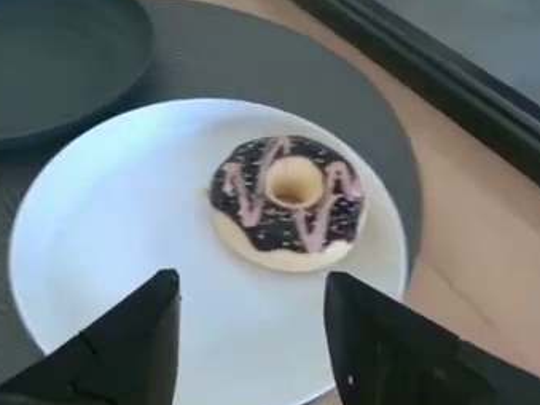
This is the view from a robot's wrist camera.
Depth estimate for the white plate @ (110, 252), please.
A) 0.527 metres
B) 0.257 metres
C) 1.080 metres
D) 0.126 metres
Answer:
B
How far is the chocolate donut @ (287, 200) from me, looking through this camera?
A) 1.549 metres
B) 0.271 metres
C) 0.866 metres
D) 0.484 metres
Answer:
B
Do you think the point at (392, 236) or the point at (29, 51) is closer to the camera?
A) the point at (29, 51)
B) the point at (392, 236)
Answer:
B
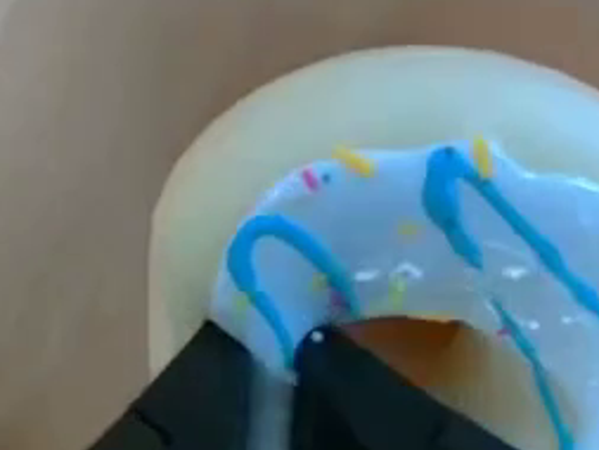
Depth estimate for the white-iced donut @ (472, 313), please.
A) 0.049 metres
B) 0.094 metres
Answer:
B
How far is the point at (583, 188) from me, looking through this camera?
A) 0.089 metres
B) 0.046 metres
Answer:
A
Do you think the point at (436, 240) or the point at (107, 337) is closer to the camera?
A) the point at (436, 240)
B) the point at (107, 337)
Answer:
A
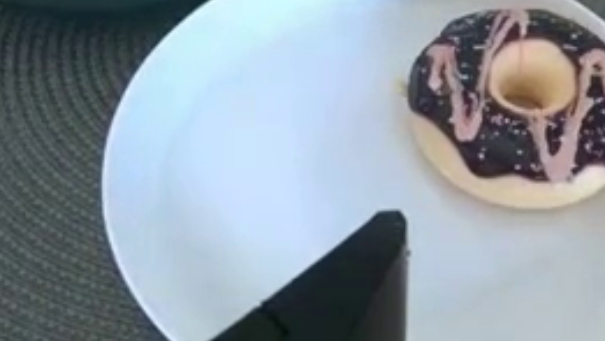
Depth estimate for the white plate @ (256, 186), please.
A) 0.946 metres
B) 0.499 metres
C) 1.791 metres
D) 0.263 metres
Answer:
D
How far is the point at (124, 61) from me, looking through this camera?
A) 0.310 metres
B) 0.551 metres
Answer:
A
Do you think the chocolate donut @ (520, 103) or the point at (351, 293) is closer to the camera?
A) the chocolate donut @ (520, 103)
B) the point at (351, 293)
Answer:
B
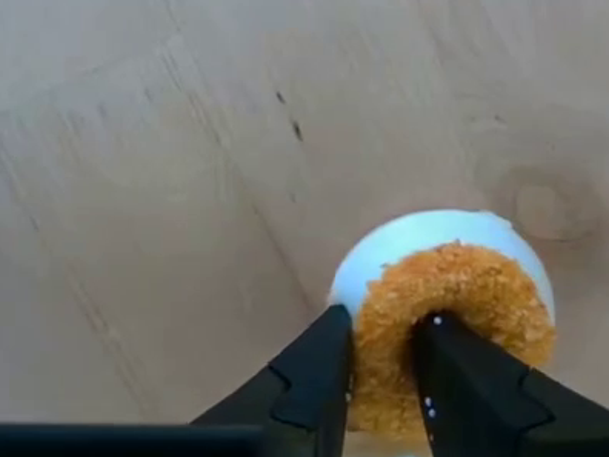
Depth estimate for the mini orange-topped donut @ (460, 303), please.
A) 0.397 metres
B) 0.187 metres
C) 0.042 metres
D) 0.088 metres
Answer:
D
How far is the point at (68, 390) from me, looking through this camera?
A) 0.058 metres
B) 0.112 metres
Answer:
B
